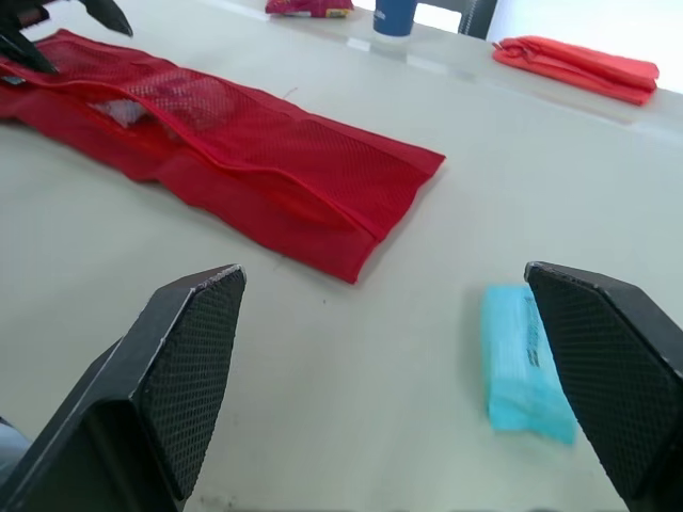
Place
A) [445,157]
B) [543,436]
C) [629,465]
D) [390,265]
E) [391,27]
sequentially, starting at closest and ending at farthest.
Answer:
[629,465]
[543,436]
[390,265]
[445,157]
[391,27]

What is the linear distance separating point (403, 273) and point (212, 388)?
202mm

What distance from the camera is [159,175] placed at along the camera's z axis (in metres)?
0.306

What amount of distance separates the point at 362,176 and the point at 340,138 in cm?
5.2

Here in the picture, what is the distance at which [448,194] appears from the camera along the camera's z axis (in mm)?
346

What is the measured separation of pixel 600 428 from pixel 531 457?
0.138 m

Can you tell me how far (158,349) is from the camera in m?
0.062

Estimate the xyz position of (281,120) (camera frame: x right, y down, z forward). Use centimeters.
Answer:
(-5.5, -12.2, 37.9)

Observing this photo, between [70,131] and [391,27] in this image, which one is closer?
[70,131]

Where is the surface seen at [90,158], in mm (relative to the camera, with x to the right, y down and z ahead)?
(-201, -76, 330)

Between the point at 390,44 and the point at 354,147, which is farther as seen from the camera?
the point at 390,44

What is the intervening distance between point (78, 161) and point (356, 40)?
0.453 metres

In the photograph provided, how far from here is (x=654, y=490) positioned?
6.2 centimetres

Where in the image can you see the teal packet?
(522,363)

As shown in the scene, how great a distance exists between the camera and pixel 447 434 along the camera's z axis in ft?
0.642

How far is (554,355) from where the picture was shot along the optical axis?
90 mm

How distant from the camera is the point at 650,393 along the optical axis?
0.062m

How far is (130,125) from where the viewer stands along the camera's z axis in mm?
350
